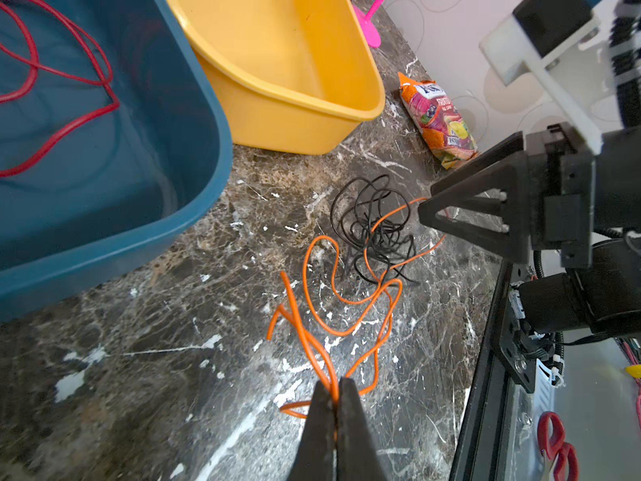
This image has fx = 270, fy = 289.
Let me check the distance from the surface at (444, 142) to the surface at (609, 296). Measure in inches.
Measured point to point, the surface at (444, 142) and the surface at (609, 296) are 9.4 inches apart.
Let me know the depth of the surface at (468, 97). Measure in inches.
From the look of it, the surface at (468, 97) is 21.1 inches from the camera.
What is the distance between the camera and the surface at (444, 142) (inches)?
Along the camera's viewing axis, the surface at (444, 142) is 14.3 inches out.
